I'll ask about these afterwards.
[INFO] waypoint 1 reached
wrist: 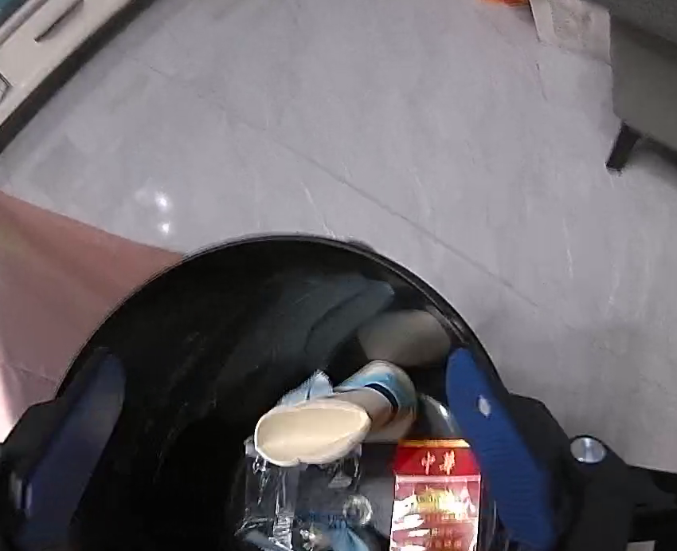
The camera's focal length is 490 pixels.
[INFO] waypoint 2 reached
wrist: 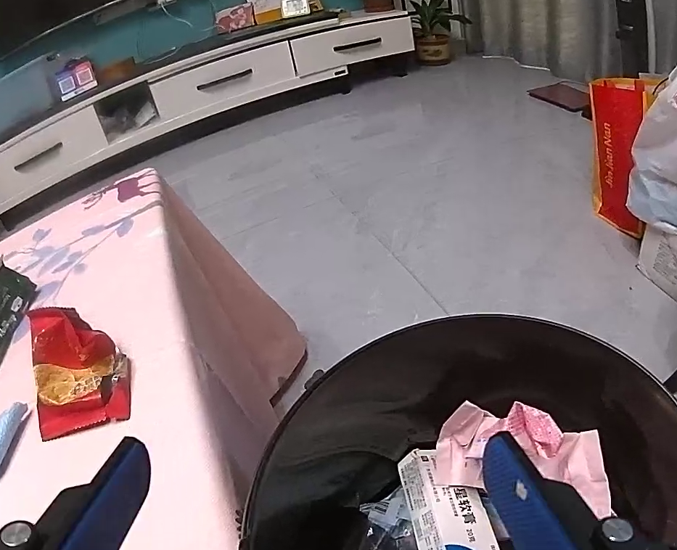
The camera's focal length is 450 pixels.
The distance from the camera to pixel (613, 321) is 72 centimeters.
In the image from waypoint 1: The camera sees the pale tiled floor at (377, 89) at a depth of 87 centimeters.
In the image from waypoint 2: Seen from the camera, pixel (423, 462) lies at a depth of 29 centimeters.
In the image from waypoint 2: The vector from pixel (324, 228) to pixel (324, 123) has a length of 74 centimeters.
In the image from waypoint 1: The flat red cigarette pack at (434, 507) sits 27 centimeters from the camera.
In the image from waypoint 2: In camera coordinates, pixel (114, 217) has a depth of 42 centimeters.
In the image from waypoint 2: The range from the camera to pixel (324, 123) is 166 centimeters.
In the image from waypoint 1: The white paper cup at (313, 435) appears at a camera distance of 24 centimeters.
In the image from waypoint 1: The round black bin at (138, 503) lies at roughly 25 centimeters from the camera.
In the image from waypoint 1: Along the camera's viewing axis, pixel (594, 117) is 66 centimeters out.
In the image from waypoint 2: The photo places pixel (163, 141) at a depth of 173 centimeters.
